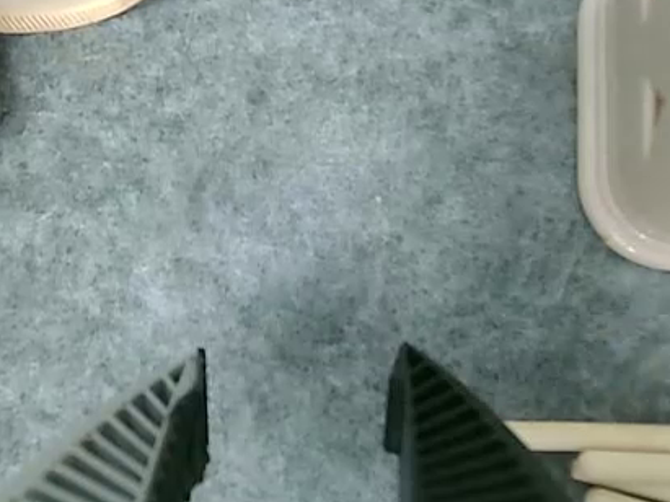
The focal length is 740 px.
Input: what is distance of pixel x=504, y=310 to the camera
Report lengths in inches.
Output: It's about 6.3 inches away.
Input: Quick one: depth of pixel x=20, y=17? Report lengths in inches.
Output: The camera is 6.4 inches from pixel x=20, y=17.
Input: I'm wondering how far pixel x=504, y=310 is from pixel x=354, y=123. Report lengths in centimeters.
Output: Around 5.1 centimeters.
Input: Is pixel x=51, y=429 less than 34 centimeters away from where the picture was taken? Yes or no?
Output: yes
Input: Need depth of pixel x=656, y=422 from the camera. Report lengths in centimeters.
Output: I'd say 16.0 centimeters.
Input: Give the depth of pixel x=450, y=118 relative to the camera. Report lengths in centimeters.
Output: Close to 16.0 centimeters.
